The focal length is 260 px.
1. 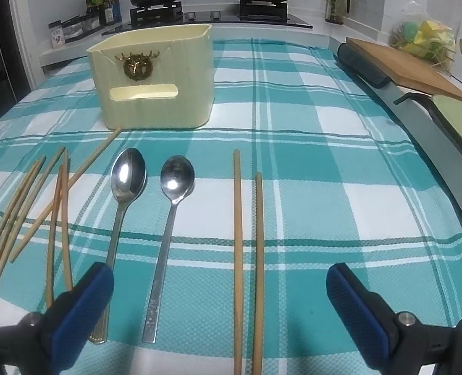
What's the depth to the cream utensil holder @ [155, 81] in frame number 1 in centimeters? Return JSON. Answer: {"estimate_cm": 29.1}
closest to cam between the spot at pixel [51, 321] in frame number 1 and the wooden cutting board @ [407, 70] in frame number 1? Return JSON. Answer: {"estimate": "spot at pixel [51, 321] in frame number 1"}
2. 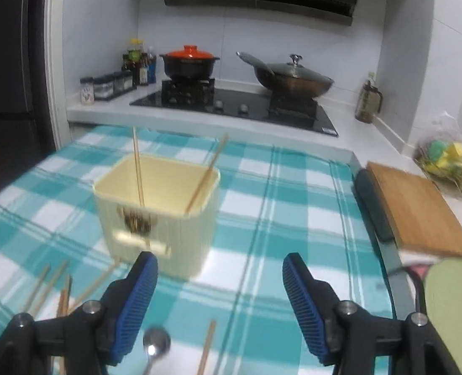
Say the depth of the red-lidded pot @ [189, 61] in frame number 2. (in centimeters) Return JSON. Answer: {"estimate_cm": 89.7}
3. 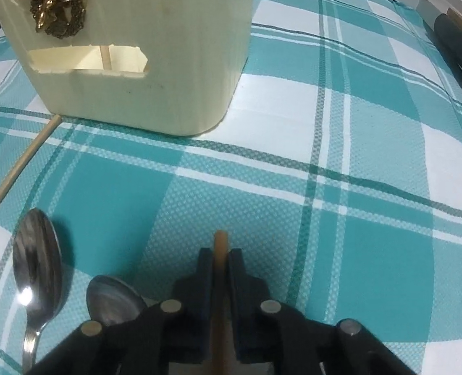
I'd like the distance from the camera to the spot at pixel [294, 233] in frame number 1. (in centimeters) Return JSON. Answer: {"estimate_cm": 21.9}
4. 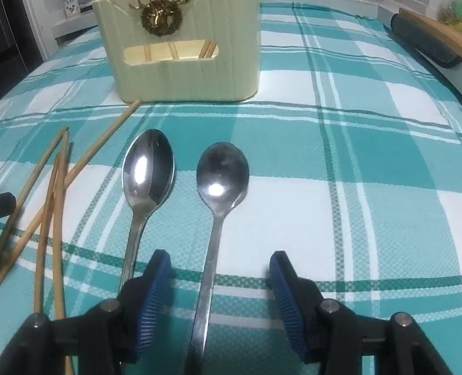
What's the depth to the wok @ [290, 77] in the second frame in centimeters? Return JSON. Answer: {"estimate_cm": 80.6}
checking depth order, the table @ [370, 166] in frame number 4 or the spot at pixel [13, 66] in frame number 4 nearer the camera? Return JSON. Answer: {"estimate": "table @ [370, 166] in frame number 4"}
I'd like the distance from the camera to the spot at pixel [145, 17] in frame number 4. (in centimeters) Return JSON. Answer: {"estimate_cm": 18.2}
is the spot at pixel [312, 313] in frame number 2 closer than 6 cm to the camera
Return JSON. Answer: {"estimate": false}
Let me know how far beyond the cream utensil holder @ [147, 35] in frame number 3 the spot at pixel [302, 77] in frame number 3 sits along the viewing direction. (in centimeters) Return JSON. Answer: {"estimate_cm": 9.8}
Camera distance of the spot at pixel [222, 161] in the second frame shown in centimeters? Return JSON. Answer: {"estimate_cm": 67.6}
